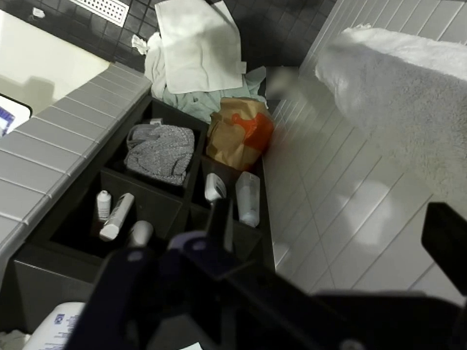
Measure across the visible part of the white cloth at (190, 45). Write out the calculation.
Physical size ≈ 26.6 cm
Edges: (162, 49), (239, 39)
Size in pixels = √((239 - 162)² + (49 - 39)²) = 78 px
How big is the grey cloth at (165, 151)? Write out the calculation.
Physical size ≈ 17.0 cm
Edges: (126, 140), (190, 159)
Size in pixels = √((190 - 126)² + (159 - 140)²) = 67 px
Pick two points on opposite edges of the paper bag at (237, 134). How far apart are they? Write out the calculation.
Physical size ≈ 21.5 cm
Edges: (226, 164), (251, 98)
Size in pixels = √((251 - 226)² + (164 - 98)²) = 71 px
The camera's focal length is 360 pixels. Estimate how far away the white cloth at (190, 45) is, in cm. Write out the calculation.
Depth = focal length · physical size / size in pixels = 360 · 26.6 / 78 = 122.8 cm
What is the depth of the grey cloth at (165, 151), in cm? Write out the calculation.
Depth = focal length · physical size / size in pixels = 360 · 17.0 / 67 = 91.3 cm
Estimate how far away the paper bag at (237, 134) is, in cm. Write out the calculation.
Depth = focal length · physical size / size in pixels = 360 · 21.5 / 71 = 109.0 cm
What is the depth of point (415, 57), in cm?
42.4
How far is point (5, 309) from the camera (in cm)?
54.3
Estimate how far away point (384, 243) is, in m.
0.506
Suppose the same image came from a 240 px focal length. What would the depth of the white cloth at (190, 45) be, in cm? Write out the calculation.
Depth = focal length · physical size / size in pixels = 240 · 26.6 / 78 = 81.8 cm
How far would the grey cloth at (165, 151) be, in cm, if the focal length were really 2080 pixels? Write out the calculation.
Depth = focal length · physical size / size in pixels = 2080 · 17.0 / 67 = 527.8 cm
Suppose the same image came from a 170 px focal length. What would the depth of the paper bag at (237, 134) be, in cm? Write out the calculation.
Depth = focal length · physical size / size in pixels = 170 · 21.5 / 71 = 51.5 cm
